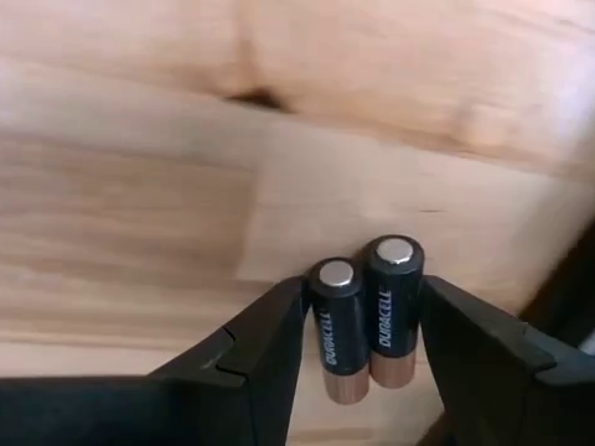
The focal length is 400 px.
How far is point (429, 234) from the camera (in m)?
0.108
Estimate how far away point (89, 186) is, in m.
0.089
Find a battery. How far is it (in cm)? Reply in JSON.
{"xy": [335, 284], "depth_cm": 9.7}
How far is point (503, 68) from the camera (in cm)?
8.4
